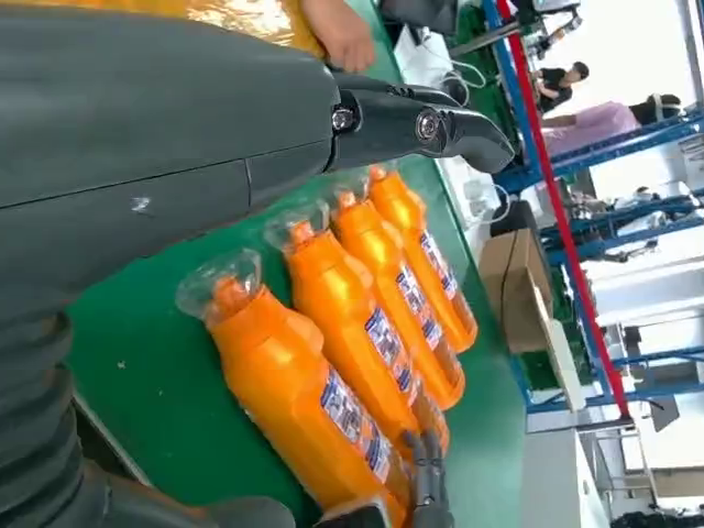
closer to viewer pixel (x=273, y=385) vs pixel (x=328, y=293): pixel (x=273, y=385)
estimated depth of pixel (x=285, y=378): 32.4 cm
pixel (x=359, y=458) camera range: 36.6 cm
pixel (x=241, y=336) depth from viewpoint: 32.1 cm
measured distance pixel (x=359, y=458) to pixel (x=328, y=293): 14.0 cm
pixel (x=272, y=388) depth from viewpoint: 32.2 cm
